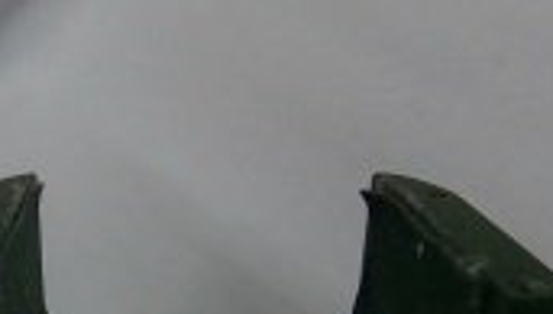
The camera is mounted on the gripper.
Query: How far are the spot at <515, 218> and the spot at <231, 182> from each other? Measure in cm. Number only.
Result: 5.8
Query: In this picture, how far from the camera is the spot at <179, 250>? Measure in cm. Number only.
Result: 13.9
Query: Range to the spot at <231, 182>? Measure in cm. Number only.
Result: 14.6
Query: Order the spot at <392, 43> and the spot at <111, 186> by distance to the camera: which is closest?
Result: spot at <111, 186>
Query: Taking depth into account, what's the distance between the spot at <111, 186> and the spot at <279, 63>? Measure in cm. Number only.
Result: 4.8
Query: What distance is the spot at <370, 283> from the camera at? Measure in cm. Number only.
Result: 10.4
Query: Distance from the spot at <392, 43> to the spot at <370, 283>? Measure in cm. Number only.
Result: 8.0
